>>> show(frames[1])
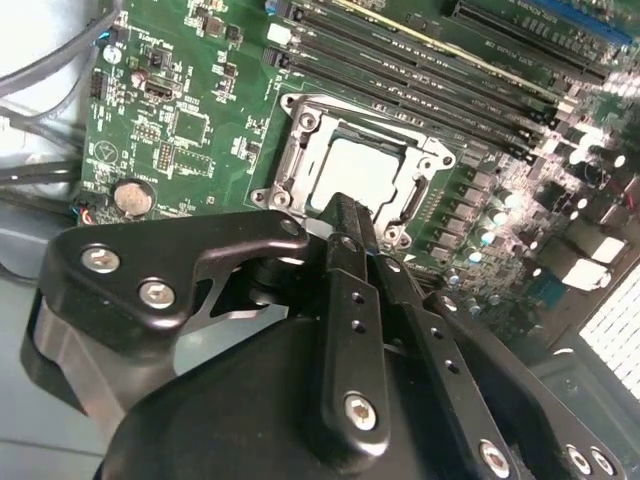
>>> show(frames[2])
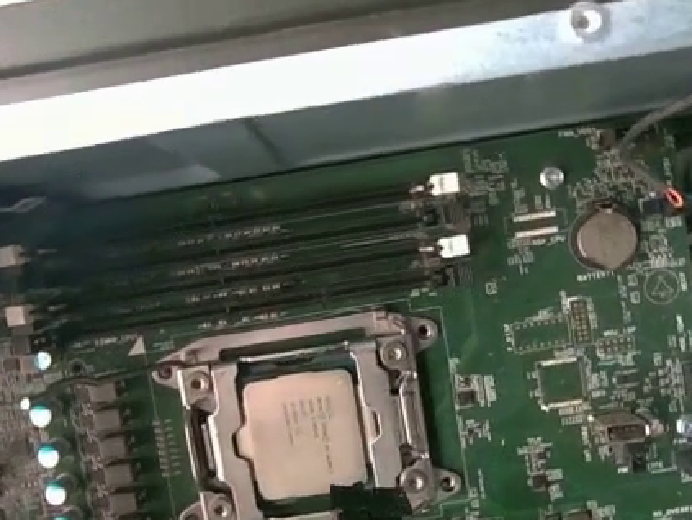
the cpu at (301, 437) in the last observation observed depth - 23 centimetres
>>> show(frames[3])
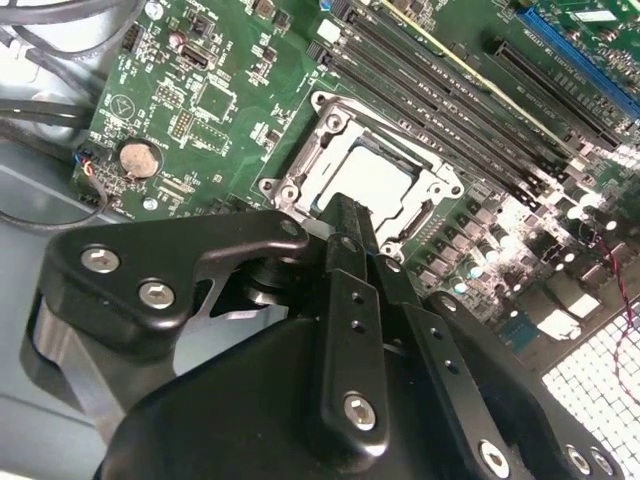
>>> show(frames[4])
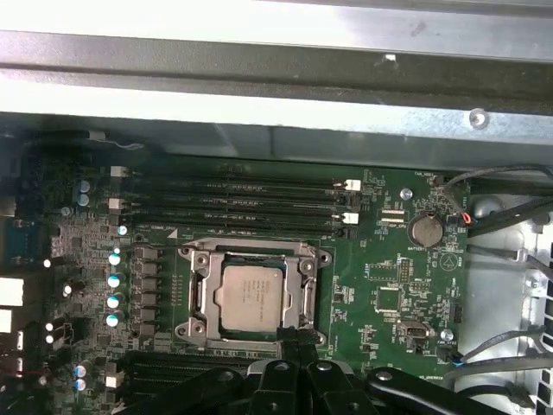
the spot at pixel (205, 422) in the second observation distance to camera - 23 centimetres
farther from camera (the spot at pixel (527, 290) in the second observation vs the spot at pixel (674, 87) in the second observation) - the spot at pixel (527, 290) in the second observation
